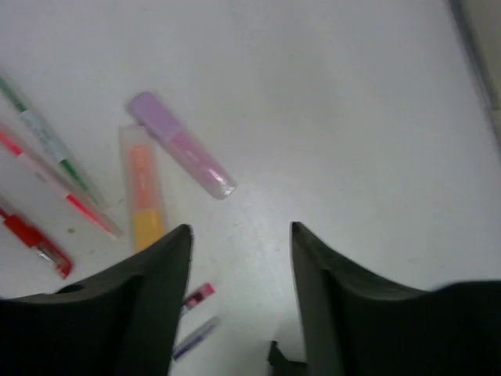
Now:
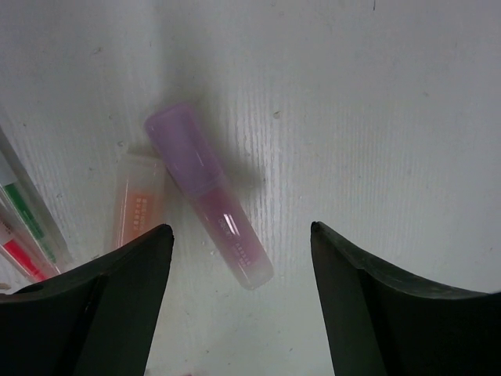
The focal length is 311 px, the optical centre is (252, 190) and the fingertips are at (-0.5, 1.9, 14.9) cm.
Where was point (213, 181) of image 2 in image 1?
[175, 128]
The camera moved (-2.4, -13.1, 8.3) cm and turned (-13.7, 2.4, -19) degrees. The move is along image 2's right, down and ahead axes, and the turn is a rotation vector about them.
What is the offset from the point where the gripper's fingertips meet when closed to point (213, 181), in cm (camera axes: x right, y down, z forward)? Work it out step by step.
Match in image 1: (175, 128)
Lens distortion: small
Without the rotation = (175, 128) rotated by (13.7, -2.4, 19) degrees = (194, 18)
Shift in y = 18 - 181 = -163 px
Pixels from centre = 18 - 190 = -172 px
Depth = (focal length · move down - pixels from centre · move ahead) / shift = (311 · (-13.1) - (-172) · 8.3) / (-163) = (-4074.1 - (-1427.6)) / (-163) = -2646.5 / (-163) = 16.2 cm
Right of the camera = (x - centre x) · depth / focal length = (213 - 252) · 16.2 / 311 = -2.0 cm
Down from the camera = (y - centre y) · depth / focal length = (181 - 190) · 16.2 / 311 = -0.5 cm
Offset = (right, down, depth) - fingertips = (-2.0, -0.5, 16.2) - (-0.5, 1.9, 14.9) = (-1.5, -2.4, 1.3) cm
Is that point where the fingertips would close? no
